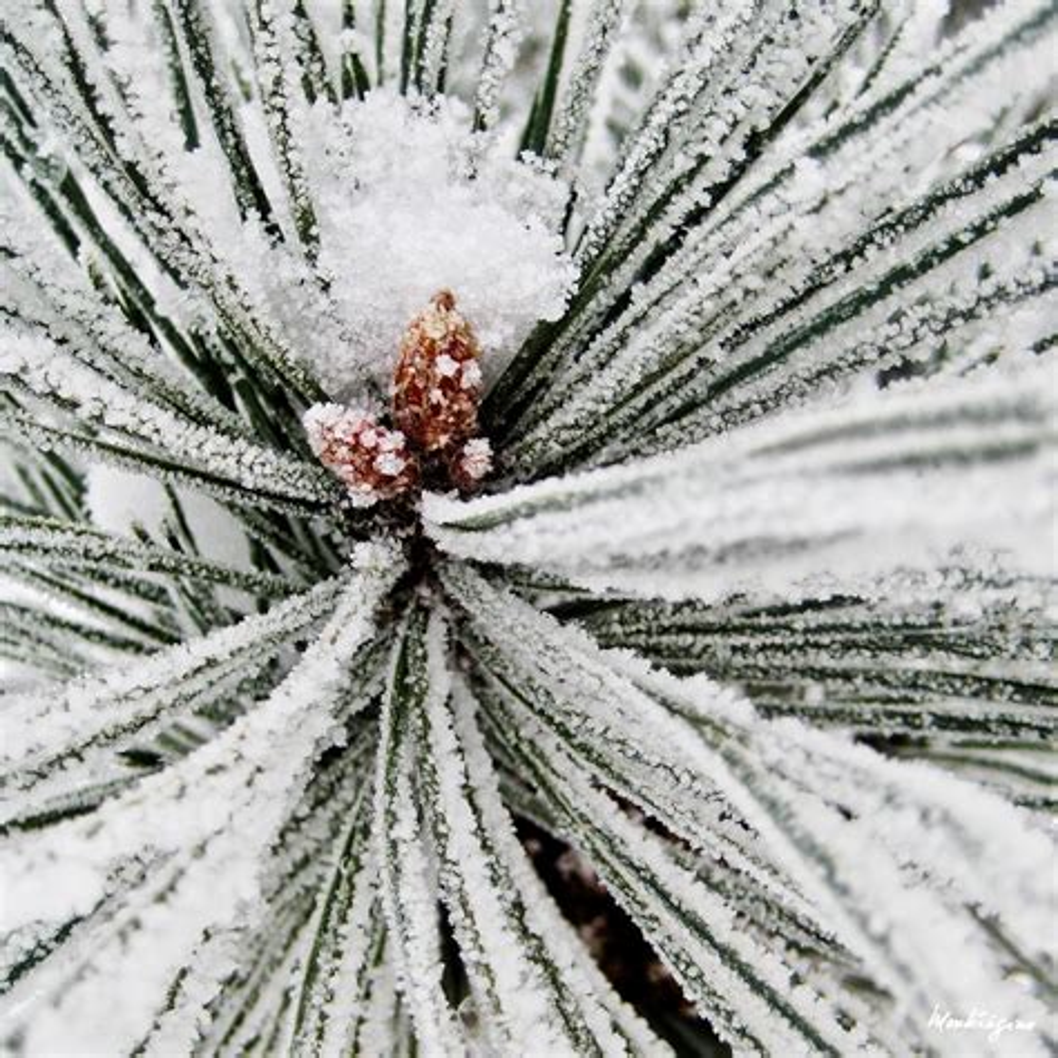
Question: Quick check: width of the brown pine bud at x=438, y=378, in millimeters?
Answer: I'd estimate 8 mm.

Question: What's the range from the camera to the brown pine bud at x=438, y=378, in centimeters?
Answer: Approximately 17.8 cm.

